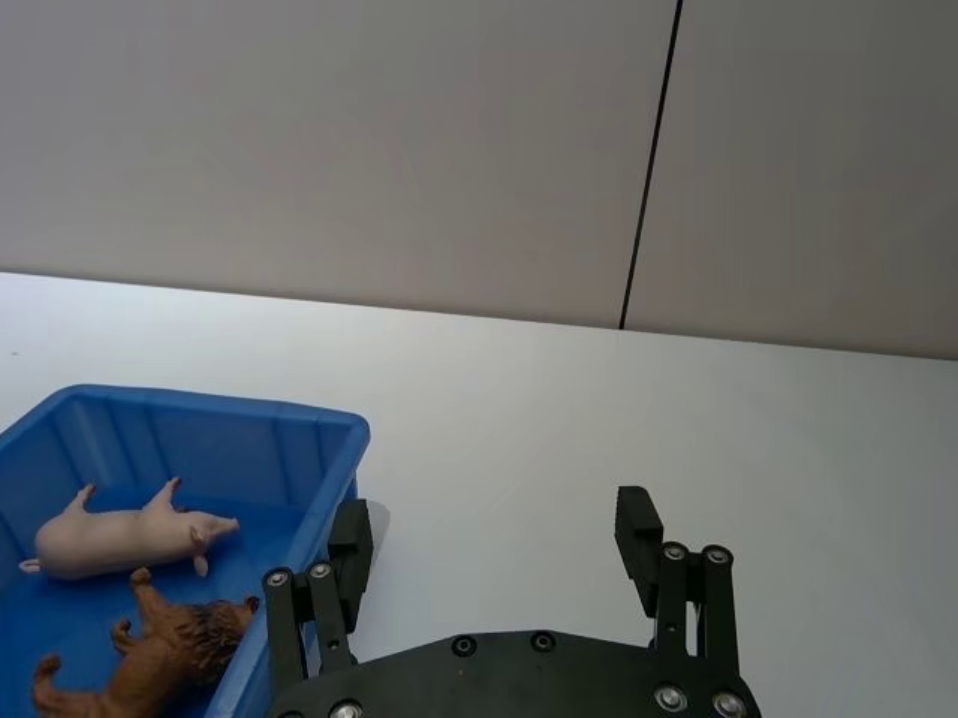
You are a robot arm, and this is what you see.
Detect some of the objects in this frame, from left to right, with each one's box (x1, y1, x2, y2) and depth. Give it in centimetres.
- blue plastic bin: [0, 386, 370, 718], 33.3 cm
- pink pig figurine: [19, 479, 240, 579], 28.9 cm
- brown lion figurine: [33, 568, 259, 718], 24.3 cm

